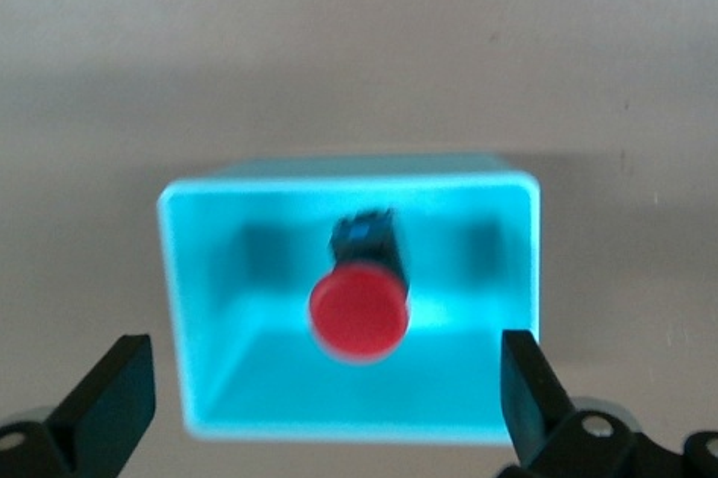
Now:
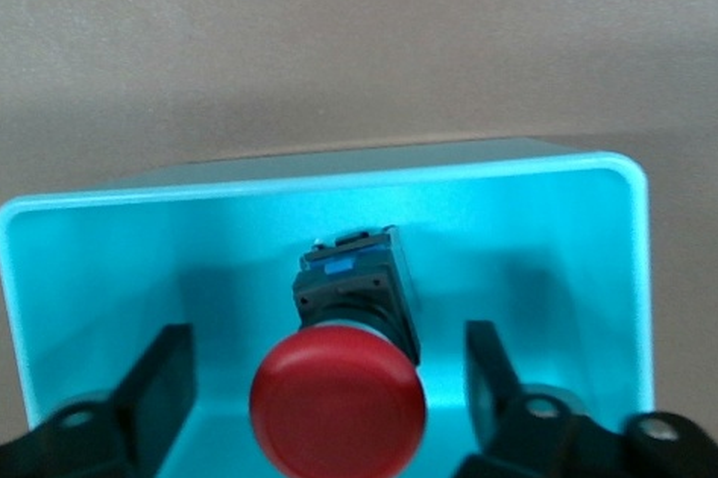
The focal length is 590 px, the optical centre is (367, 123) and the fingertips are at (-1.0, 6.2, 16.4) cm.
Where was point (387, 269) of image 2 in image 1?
[389, 237]
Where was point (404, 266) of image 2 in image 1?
[400, 233]
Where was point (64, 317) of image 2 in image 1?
[191, 261]
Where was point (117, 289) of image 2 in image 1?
[216, 241]
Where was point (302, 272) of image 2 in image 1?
[335, 236]
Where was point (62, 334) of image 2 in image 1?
[191, 271]
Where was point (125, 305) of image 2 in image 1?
[220, 252]
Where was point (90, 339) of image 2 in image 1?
[202, 273]
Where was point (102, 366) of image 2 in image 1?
[208, 291]
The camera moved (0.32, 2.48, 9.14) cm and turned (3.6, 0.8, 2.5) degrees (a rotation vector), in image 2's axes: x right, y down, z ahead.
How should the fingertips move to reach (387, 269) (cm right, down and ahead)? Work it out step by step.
In image 1: (389, 237)
Lens distortion: small
Corrected for the turn = (389, 237) rotated by (-3.6, -0.8, -2.5) degrees = (387, 275)
Shift in y = 275 − 269 = 6 px, too small to triangulate
Depth ≈ 16.1 cm
Right of the camera = (x − centre x) × depth / focal length = (387 − 367) × 16.1 / 590 = 0.5 cm
Down from the camera = (y − centre y) × depth / focal length = (269 − 123) × 16.1 / 590 = 4.0 cm
From the fingertips = (right, down, depth) − fingertips = (0.5, 4.0, 16.1) − (-1.0, 6.2, 16.4) = (1.5, -2.2, -0.3) cm
Between the fingers? no
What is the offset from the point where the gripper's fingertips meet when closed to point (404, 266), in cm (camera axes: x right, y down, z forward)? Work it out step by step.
In image 1: (400, 233)
Lens distortion: small
Corrected for the turn = (400, 233) rotated by (-3.6, -0.8, -2.5) degrees = (398, 270)
Shift in x = 398 − 404 = -6 px, too small to triangulate
Depth ≈ 18.8 cm
Right of the camera = (x − centre x) × depth / focal length = (404 − 367) × 18.8 / 590 = 1.2 cm
Down from the camera = (y − centre y) × depth / focal length = (266 − 123) × 18.8 / 590 = 4.6 cm
From the fingertips = (right, down, depth) − fingertips = (1.2, 4.6, 18.8) − (-1.0, 6.2, 16.4) = (2.2, -1.6, 2.4) cm
Between the fingers? no
